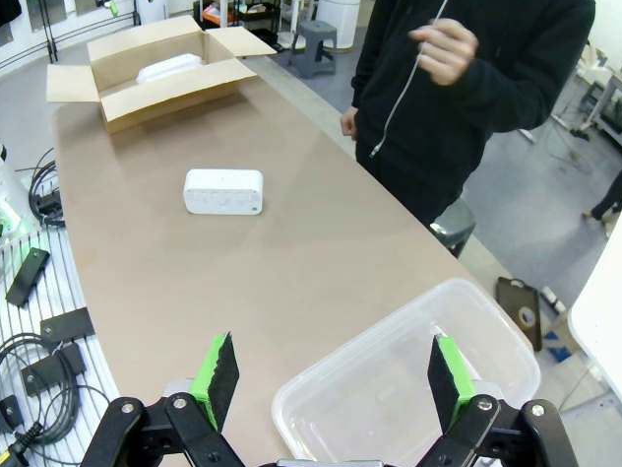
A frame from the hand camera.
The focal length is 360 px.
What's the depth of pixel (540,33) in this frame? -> Its depth is about 485 millimetres.
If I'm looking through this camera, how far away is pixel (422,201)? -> Approximately 847 millimetres.
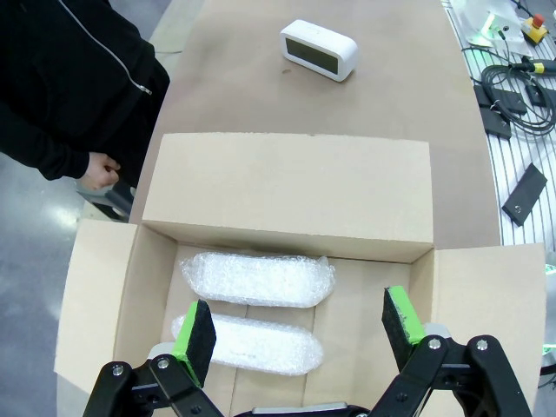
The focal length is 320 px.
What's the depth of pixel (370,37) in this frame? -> Its depth is about 544 millimetres.
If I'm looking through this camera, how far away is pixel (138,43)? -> Approximately 604 millimetres.
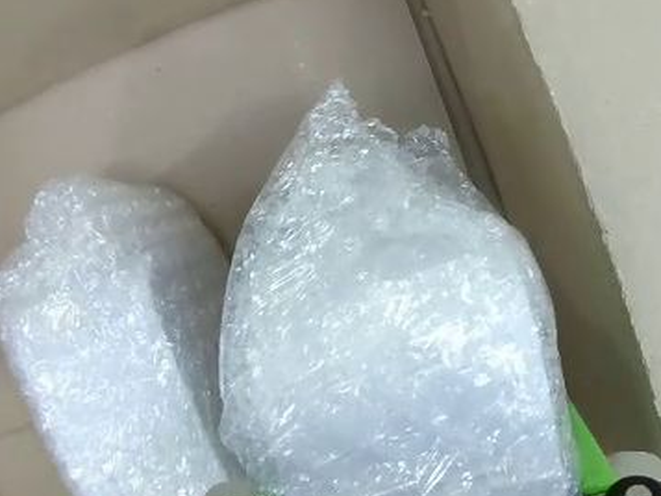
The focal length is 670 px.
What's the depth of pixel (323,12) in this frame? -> Its depth is about 231 millimetres.
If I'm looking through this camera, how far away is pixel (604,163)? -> Approximately 127 millimetres.
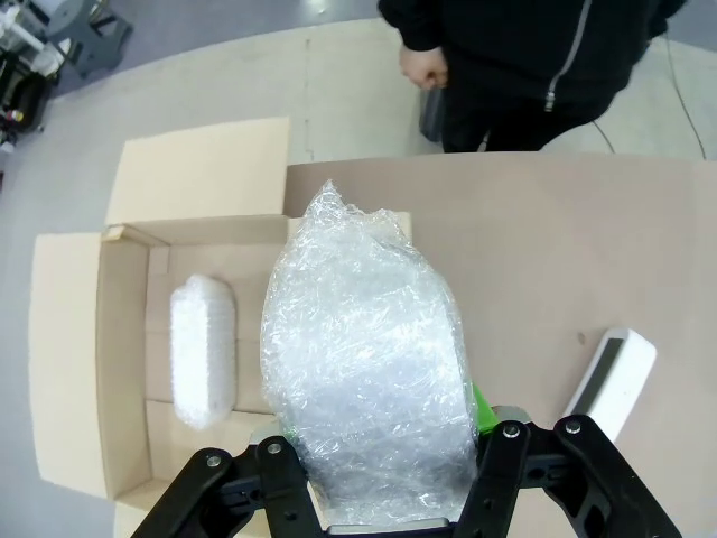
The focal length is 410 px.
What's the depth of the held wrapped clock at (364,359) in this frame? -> Its depth is about 95 millimetres.
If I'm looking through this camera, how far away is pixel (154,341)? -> Approximately 512 millimetres.
